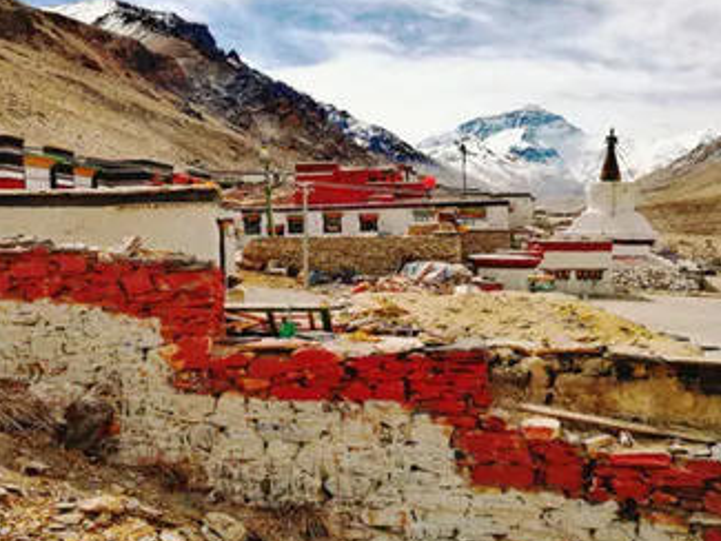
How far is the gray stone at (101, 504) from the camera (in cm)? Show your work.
Opposite edges: (76, 504), (126, 504)
Actual span ≈ 35.4 cm
Span in the image = 126 − 76 = 50 px
Focal length ≈ 670 px
Depth = focal length × actual span ÷ span in the image = 670 × 35.4 ÷ 50 = 474.4 cm
